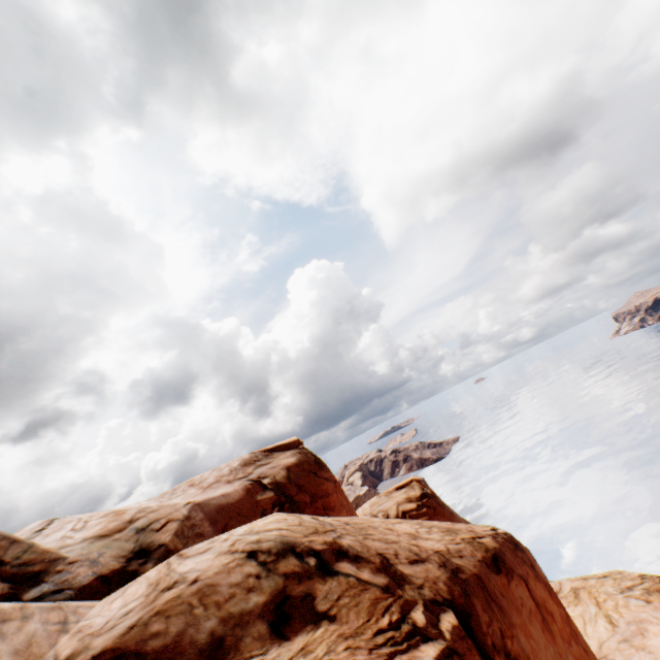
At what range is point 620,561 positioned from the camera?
3759 centimetres

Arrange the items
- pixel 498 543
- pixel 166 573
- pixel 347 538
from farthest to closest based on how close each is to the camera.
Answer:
pixel 498 543 > pixel 347 538 > pixel 166 573

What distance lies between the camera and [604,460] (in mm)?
60969

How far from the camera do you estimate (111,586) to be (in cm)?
790

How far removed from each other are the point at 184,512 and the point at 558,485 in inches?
2831

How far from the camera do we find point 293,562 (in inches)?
281

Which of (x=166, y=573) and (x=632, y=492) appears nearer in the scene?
(x=166, y=573)

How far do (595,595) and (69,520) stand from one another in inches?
863

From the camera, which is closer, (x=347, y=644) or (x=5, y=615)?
(x=347, y=644)

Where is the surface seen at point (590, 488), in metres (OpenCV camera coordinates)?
(43.13, 26.22, 54.66)

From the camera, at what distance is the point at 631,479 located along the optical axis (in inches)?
2024

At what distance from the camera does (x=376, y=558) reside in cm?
796

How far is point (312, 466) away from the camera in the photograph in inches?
684

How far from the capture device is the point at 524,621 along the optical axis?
834cm

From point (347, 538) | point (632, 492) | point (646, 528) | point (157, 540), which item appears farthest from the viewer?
point (632, 492)

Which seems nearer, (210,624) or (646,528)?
(210,624)

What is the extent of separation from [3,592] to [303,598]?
6.40 metres

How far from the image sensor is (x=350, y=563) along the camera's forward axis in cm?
748

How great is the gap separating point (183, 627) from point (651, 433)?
280ft

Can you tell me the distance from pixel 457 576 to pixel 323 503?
8.03 m

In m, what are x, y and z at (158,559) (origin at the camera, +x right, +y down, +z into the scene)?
(-4.73, 6.32, 9.09)

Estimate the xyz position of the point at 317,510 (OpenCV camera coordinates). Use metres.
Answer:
(-0.57, 8.02, 14.62)

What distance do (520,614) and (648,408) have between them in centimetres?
9220
